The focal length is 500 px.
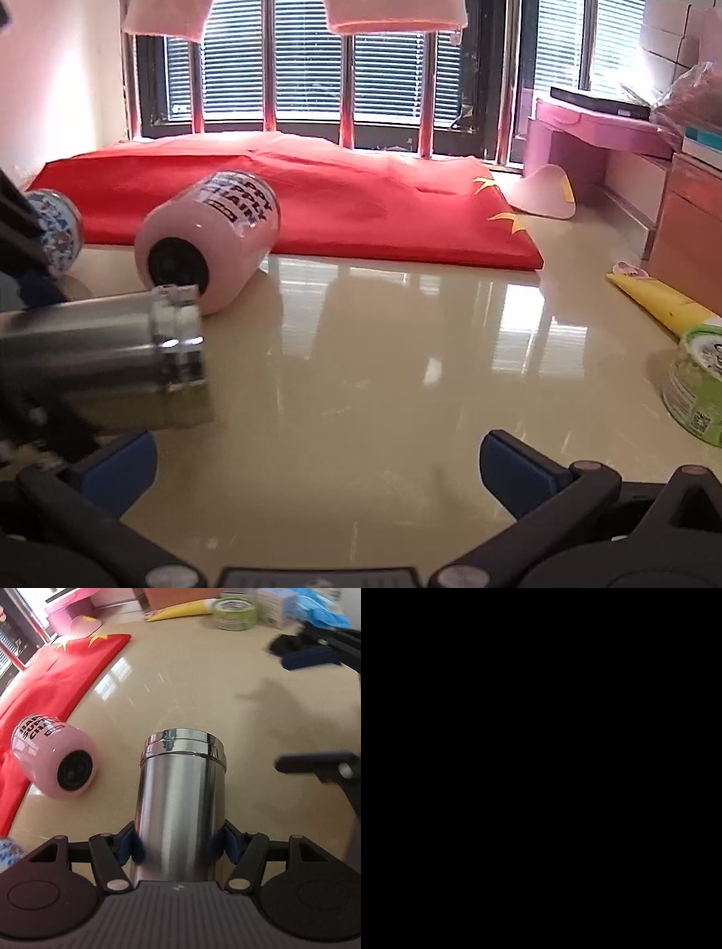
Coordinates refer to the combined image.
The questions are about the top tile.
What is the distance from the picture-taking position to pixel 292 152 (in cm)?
62.9

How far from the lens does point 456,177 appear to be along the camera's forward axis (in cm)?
66.0

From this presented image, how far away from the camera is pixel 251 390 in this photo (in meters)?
0.262

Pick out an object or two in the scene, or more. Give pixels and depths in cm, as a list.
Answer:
- blue-patterned cup [55, 224]: 33.0 cm
- yellow tube [665, 301]: 35.0 cm
- red flag cloth [319, 214]: 50.1 cm
- steel cup [98, 347]: 17.7 cm
- beige table [385, 342]: 31.4 cm

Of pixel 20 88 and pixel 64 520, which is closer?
pixel 64 520

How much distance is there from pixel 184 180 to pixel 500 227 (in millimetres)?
364

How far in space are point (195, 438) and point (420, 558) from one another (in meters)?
0.121

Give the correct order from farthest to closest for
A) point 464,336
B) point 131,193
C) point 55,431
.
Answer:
1. point 131,193
2. point 464,336
3. point 55,431

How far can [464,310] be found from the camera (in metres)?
0.357

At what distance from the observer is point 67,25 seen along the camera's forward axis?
2.312 ft

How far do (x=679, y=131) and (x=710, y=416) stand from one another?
1.070 feet

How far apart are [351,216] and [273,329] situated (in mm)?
225

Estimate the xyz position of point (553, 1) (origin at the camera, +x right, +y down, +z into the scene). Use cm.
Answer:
(34.5, -51.2, 71.6)

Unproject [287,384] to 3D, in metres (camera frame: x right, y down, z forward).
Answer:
(-0.040, 0.050, 0.271)

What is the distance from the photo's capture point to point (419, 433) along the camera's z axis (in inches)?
9.46

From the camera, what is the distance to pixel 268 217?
1.200 feet

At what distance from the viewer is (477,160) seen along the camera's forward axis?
758 millimetres

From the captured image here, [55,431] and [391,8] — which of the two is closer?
[55,431]
